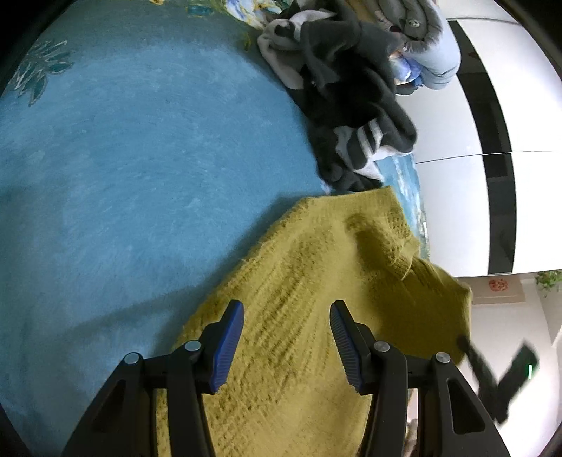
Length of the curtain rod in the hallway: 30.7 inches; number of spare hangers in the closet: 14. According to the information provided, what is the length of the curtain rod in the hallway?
30.7 inches
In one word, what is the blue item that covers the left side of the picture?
Bedspread
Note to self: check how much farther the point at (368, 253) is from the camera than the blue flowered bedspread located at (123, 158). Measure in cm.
16.3 cm.
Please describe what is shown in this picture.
The picture shows black gripper fingers above a mustard-coloured knitted item on a blue surface, with a pile of dark and grey fabric behind it and white furniture to the right.
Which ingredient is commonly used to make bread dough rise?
Yeast
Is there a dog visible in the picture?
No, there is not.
